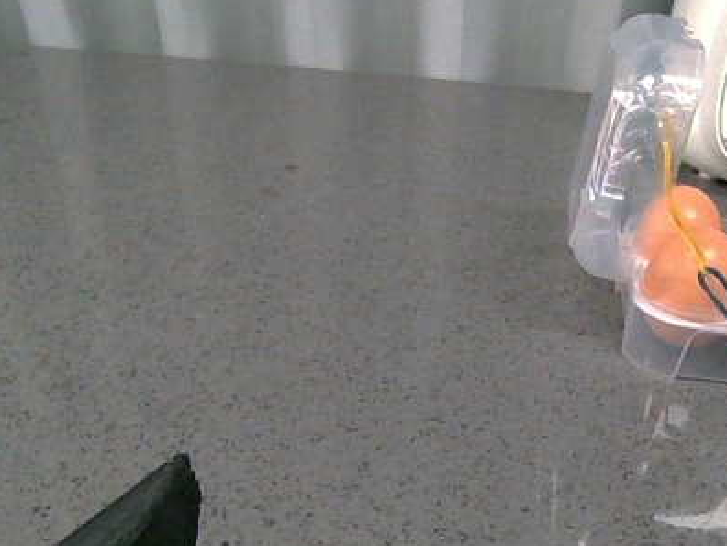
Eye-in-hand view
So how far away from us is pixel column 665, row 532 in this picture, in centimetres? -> 24.3 cm from the camera.
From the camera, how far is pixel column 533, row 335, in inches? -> Maybe 13.9 in.
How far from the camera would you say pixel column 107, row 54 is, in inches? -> Estimated at 33.5 in.
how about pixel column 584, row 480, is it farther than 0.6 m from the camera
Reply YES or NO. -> NO.
